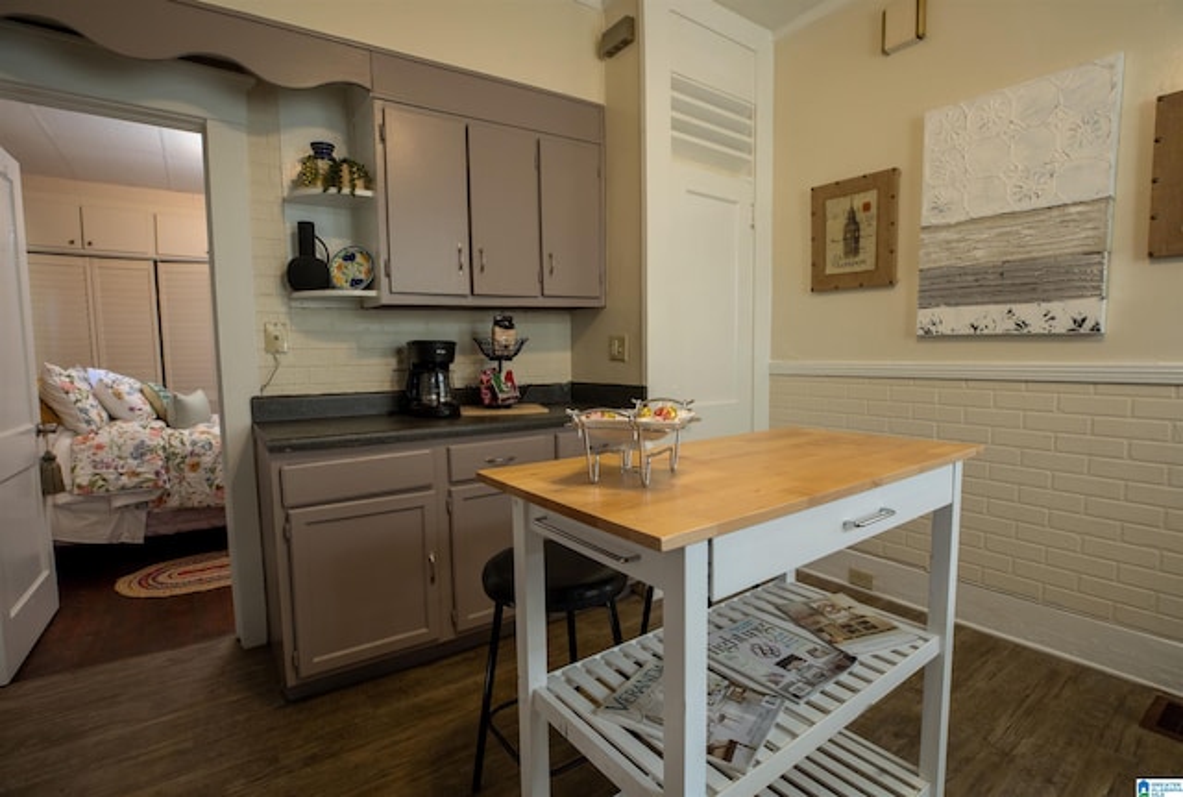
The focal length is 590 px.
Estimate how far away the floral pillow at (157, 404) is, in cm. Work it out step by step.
Opposite edges: (144, 383), (170, 425)
Actual size ≈ 33.9 cm
Size in pixels = sqrt((170 - 144)^2 + (425 - 383)^2) = 49 px
Distance from the camera = focal length * actual size / size in pixels = 590 * 33.9 / 49 = 408.2 cm
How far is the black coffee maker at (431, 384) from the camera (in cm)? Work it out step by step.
Opposite edges: (433, 340), (433, 417)
Actual size ≈ 32.2 cm
Size in pixels = 417 - 340 = 77 px
Distance from the camera = focal length * actual size / size in pixels = 590 * 32.2 / 77 = 246.7 cm
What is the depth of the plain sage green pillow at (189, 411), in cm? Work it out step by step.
Opposite edges: (167, 409), (211, 409)
Actual size ≈ 29.9 cm
Size in pixels = 211 - 167 = 44 px
Distance from the camera = focal length * actual size / size in pixels = 590 * 29.9 / 44 = 400.9 cm
